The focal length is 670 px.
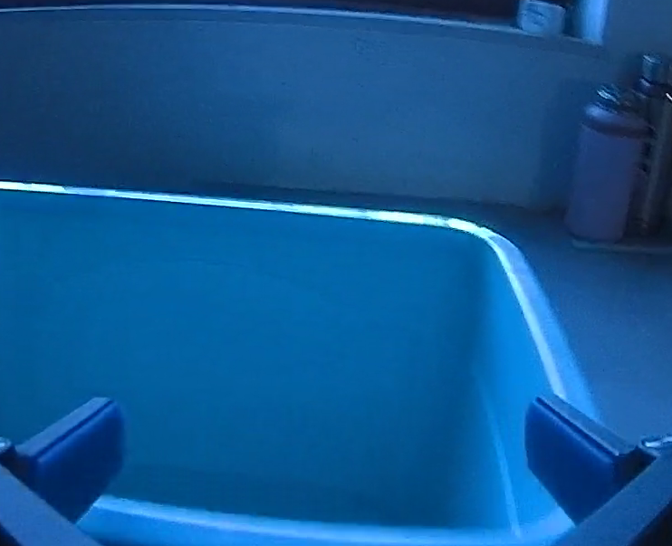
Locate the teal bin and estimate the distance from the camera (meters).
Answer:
[174,326], 0.370 meters

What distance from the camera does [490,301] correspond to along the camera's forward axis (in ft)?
1.043

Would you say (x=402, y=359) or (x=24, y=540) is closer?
(x=24, y=540)

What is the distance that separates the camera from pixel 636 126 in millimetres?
763

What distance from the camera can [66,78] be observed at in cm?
86.1

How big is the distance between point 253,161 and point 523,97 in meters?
0.378

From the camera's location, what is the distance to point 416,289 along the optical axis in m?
0.354

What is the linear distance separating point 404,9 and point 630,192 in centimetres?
43.0

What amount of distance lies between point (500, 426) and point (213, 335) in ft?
0.562

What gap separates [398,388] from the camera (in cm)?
37.3

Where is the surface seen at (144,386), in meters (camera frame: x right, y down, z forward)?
(-0.112, 0.067, 0.383)

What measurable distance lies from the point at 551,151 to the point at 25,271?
2.415 feet

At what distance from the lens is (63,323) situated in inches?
14.57

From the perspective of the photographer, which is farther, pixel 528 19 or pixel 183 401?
pixel 528 19

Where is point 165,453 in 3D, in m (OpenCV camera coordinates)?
(-0.105, 0.112, 0.399)

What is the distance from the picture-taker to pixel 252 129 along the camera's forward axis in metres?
0.893

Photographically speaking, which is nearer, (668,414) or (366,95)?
(668,414)

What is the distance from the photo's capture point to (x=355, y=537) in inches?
5.93
